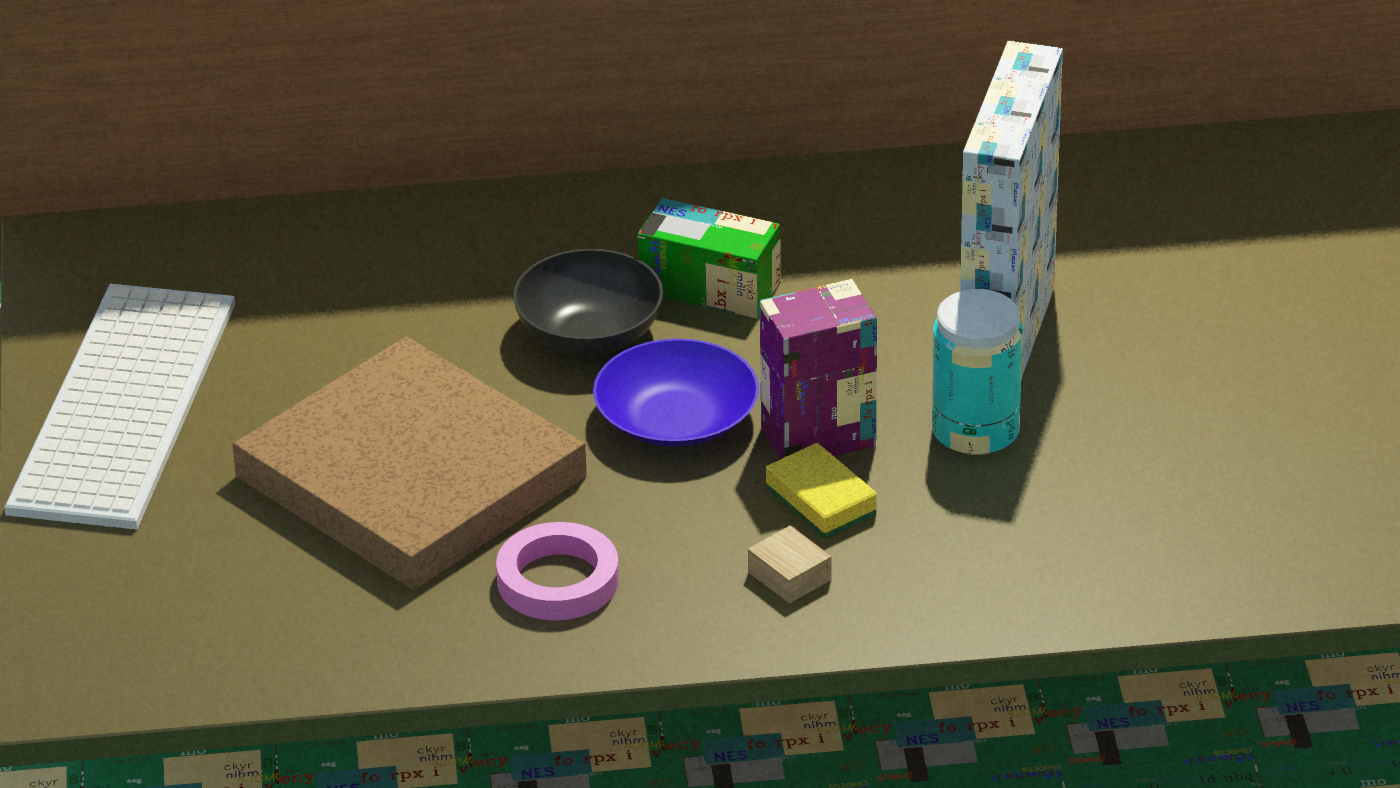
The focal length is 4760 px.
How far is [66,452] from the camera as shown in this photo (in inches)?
180.40

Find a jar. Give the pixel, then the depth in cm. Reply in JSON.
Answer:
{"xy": [977, 372], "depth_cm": 451.0}

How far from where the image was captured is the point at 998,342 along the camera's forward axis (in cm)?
449.7

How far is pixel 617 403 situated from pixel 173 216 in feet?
1.880

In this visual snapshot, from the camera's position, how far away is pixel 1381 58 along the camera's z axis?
4981 millimetres

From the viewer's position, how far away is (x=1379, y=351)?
15.406 ft

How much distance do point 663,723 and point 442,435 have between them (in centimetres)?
75.7

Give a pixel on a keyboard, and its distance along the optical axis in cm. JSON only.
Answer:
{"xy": [121, 407], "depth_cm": 463.6}

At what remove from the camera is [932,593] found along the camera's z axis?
14.501 feet

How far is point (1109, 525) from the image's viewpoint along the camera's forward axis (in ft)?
14.740

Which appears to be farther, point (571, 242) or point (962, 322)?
point (571, 242)

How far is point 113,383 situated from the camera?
466.3cm

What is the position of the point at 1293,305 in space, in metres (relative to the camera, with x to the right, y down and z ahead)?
(0.593, -0.088, 4.757)

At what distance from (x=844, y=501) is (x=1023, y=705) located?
80.1 centimetres

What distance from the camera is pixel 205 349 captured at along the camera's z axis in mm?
4708

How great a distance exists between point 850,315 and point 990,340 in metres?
0.134

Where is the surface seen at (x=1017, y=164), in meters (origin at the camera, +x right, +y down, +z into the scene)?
(0.298, -0.215, 4.464)

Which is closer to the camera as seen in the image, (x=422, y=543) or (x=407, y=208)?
(x=422, y=543)

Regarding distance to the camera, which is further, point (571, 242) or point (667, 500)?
point (571, 242)
